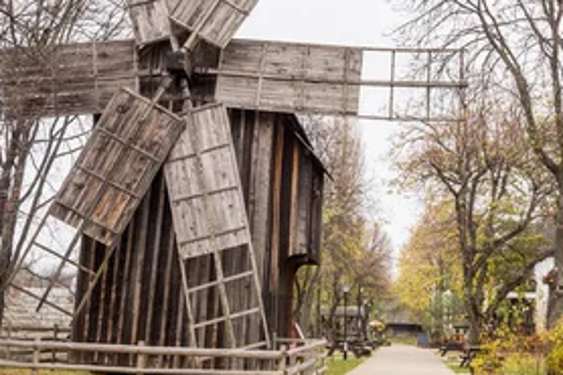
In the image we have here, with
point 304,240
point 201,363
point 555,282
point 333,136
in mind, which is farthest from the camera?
point 333,136

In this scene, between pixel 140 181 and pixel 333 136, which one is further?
pixel 333 136

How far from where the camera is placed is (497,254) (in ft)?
138

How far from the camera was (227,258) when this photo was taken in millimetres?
17451

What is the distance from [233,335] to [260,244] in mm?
1962

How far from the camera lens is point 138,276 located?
1784 cm

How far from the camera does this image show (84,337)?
18.2 m

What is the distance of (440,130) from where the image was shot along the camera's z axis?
35134 millimetres

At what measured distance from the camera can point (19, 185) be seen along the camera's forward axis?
2171 centimetres

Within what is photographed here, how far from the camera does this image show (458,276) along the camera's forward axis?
178 feet

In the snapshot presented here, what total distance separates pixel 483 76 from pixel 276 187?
10.4 metres

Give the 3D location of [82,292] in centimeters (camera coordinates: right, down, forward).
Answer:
(-404, 213, 1844)

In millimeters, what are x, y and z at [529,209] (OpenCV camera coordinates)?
(10077, 901, 36641)

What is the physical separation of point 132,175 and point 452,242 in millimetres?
31637

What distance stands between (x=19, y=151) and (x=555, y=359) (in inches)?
568

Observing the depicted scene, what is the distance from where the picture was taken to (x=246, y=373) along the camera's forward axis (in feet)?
49.8

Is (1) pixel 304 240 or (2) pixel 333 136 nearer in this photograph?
(1) pixel 304 240

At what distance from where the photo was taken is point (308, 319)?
1954 inches

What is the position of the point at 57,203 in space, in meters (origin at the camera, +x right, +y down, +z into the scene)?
(-4.28, 0.31, 17.37)

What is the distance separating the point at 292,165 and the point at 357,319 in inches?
1399

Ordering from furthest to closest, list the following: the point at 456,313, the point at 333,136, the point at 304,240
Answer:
the point at 456,313 > the point at 333,136 > the point at 304,240

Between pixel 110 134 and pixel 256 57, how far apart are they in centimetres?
330

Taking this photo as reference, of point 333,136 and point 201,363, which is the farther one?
point 333,136
